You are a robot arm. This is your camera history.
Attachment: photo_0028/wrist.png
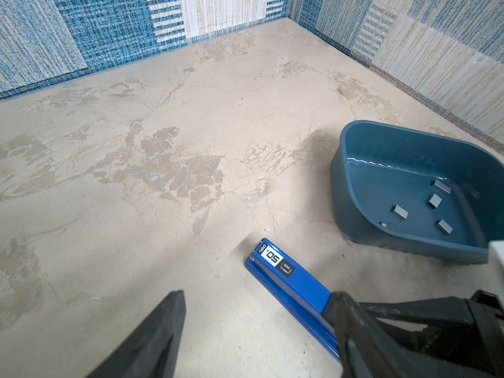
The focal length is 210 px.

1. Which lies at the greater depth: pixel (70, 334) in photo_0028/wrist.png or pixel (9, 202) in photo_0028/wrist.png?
pixel (9, 202) in photo_0028/wrist.png
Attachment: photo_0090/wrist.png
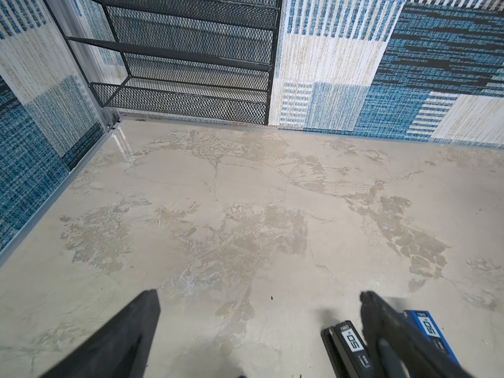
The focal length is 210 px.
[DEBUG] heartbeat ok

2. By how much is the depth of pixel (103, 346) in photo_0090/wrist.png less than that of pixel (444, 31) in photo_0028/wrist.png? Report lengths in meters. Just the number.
0.349
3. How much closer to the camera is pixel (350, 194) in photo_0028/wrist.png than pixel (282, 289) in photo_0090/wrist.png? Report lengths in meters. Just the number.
0.058
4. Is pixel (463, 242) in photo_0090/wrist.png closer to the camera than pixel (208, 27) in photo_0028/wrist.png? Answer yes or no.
Yes.
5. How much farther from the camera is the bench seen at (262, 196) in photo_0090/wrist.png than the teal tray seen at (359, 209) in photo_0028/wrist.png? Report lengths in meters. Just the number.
0.168
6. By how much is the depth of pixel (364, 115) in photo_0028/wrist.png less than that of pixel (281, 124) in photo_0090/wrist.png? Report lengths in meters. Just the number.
0.142
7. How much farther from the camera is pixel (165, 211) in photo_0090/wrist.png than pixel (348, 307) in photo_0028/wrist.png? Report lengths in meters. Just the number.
0.279
